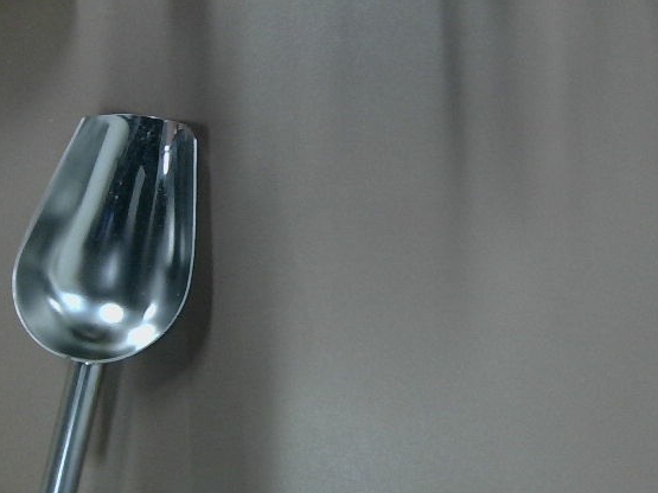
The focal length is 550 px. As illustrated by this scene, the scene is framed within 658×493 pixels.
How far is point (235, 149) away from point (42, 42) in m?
0.138

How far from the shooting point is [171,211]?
0.315m

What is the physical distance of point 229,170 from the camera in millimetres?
335

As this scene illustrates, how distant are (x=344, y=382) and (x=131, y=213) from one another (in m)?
0.158

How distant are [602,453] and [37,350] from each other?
35.0cm

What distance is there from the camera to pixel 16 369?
1.127 feet

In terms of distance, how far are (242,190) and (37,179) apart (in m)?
0.129

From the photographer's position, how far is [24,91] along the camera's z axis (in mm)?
343

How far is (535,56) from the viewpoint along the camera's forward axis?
0.323 meters

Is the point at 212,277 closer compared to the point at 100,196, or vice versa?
the point at 100,196

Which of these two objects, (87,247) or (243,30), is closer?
(87,247)

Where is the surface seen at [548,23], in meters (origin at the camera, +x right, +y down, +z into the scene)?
(0.130, -0.132, 0.323)

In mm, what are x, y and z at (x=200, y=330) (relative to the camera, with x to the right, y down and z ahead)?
(-78, 51, 337)

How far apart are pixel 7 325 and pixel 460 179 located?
29.3cm

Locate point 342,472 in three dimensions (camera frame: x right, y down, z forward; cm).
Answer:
(0.8, 13.7, 33.1)

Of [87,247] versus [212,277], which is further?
[212,277]

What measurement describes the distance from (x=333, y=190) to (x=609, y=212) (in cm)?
16.4

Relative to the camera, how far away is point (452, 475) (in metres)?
0.327

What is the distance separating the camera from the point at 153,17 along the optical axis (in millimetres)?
338

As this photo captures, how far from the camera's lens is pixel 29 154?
343 mm

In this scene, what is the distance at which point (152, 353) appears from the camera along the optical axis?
0.338 m
